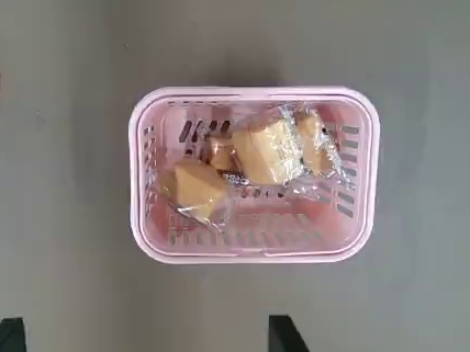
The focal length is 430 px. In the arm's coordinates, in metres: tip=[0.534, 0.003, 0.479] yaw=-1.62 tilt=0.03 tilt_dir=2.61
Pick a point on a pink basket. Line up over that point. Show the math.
Pink basket: at (276, 228)
Where the gripper would land: (172, 170)
Gap right in the image ≈ 0.138 m
Gap up in the image ≈ -0.085 m
Image right, in the arm's axes = (cos(yaw), sin(yaw)) = (cos(-1.62), sin(-1.62)) = (-0.049, -0.999)
Image up, in the arm's axes = (-sin(yaw), cos(yaw)) = (0.999, -0.049)
Move = gap right × image right + gap up × image up = 0.138 × (-0.049, -0.999) + (-0.085) × (0.999, -0.049) = (-0.092, -0.134) m
Goal = tip + move = (0.534, 0.003) + (-0.092, -0.134) = (0.442, -0.131) m
Length of the move = √((-0.092)² + (-0.134)²) = 0.163 m
Lined up before moving (within 0.02 m)? 0.163 ≥ 0.02, so no
